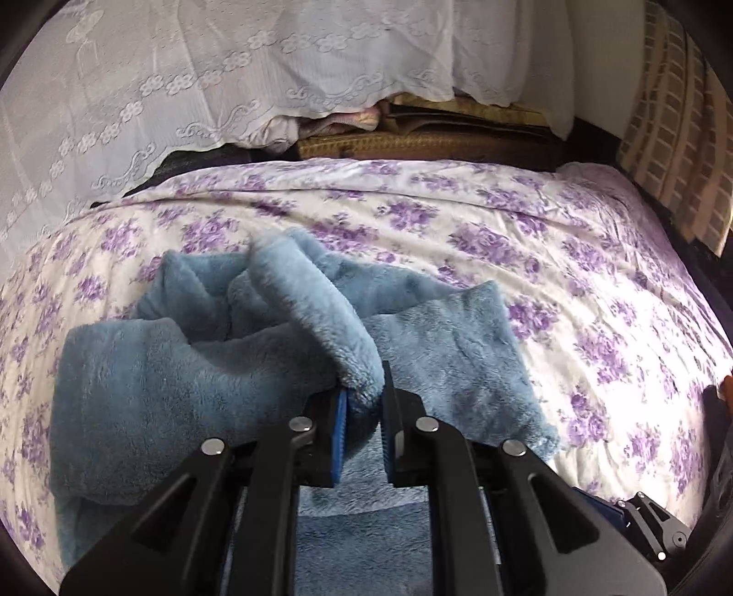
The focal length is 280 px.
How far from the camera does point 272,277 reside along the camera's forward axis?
0.095 meters

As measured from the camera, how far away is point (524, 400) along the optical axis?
14.0 centimetres

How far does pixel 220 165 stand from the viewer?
0.453 metres

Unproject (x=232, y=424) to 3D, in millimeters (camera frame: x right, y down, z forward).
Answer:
(-63, 59, 116)

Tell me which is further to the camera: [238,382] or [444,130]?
[444,130]

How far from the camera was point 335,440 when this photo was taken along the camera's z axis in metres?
0.072

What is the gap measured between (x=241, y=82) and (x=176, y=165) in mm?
206

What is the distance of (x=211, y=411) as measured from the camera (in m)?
0.117

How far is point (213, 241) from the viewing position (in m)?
0.276

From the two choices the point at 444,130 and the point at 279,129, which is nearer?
the point at 279,129

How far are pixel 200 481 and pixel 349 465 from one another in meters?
0.088

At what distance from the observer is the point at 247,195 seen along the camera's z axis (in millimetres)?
306

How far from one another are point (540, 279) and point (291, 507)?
0.937 feet

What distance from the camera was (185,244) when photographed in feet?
0.909

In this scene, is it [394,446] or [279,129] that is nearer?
[394,446]

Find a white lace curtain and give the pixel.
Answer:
(183, 91)

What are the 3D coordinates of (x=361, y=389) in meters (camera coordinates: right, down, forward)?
(-0.001, 0.031, 0.098)
